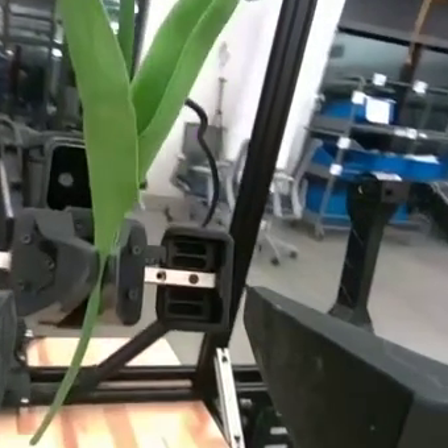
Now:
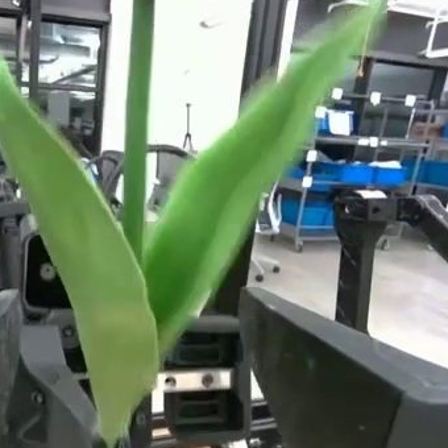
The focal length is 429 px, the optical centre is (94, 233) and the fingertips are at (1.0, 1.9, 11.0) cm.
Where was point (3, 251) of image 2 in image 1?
[26, 182]
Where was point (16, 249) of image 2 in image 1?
[38, 174]
